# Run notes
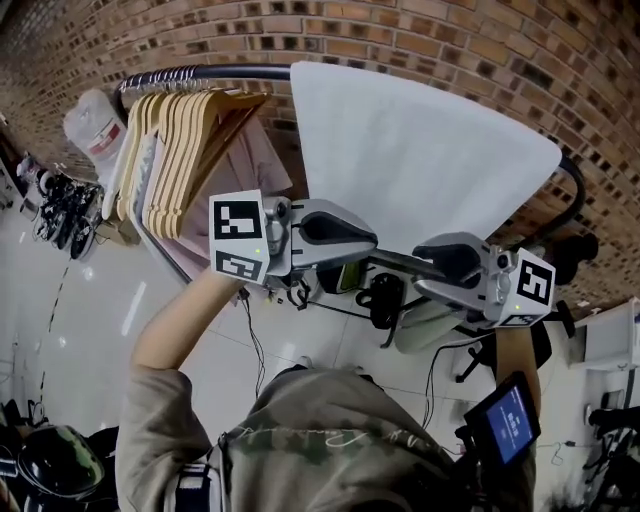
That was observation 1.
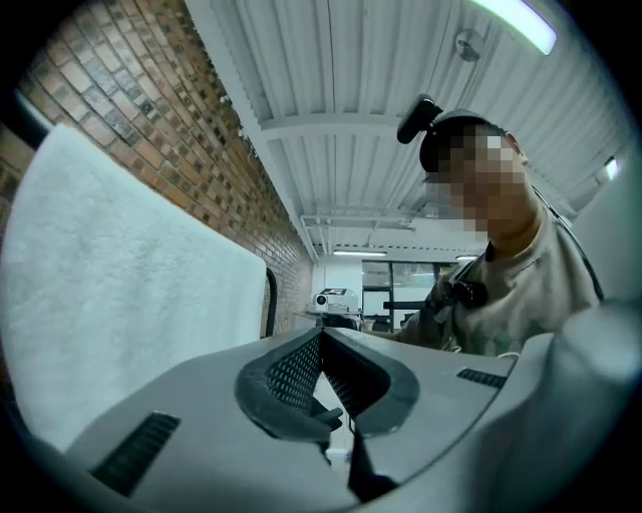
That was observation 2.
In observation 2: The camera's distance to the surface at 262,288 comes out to 0.35 m.
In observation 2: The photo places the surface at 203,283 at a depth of 0.19 m.
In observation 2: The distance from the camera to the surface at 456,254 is 4.02 m.
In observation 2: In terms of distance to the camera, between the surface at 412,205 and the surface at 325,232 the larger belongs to the surface at 325,232.
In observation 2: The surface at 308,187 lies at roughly 2.02 m from the camera.
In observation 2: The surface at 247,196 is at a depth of 0.94 m.
